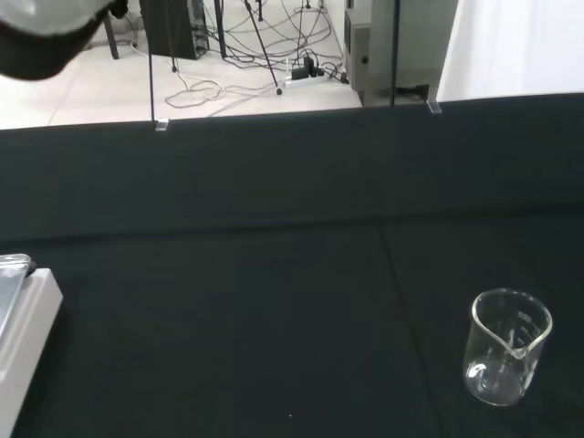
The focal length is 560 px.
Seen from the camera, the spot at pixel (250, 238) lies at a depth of 0.754 m.
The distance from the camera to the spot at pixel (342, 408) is 0.551 m.
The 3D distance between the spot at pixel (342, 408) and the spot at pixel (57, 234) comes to 0.462 m.
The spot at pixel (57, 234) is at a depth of 0.769 m.
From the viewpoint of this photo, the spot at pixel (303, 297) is 0.668 m away.
